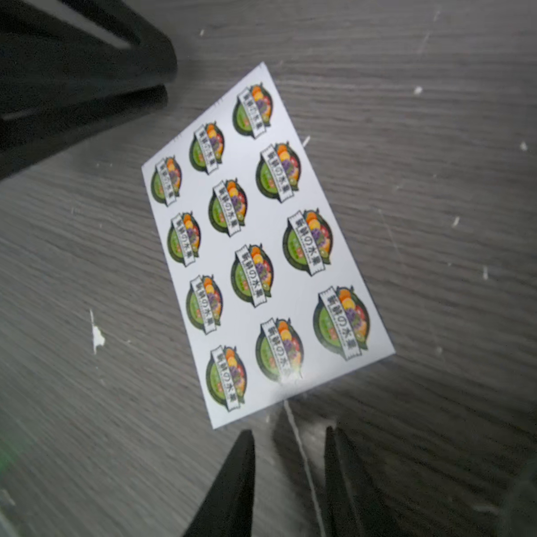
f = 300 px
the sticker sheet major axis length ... 11.5 cm
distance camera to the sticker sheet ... 11.5 cm
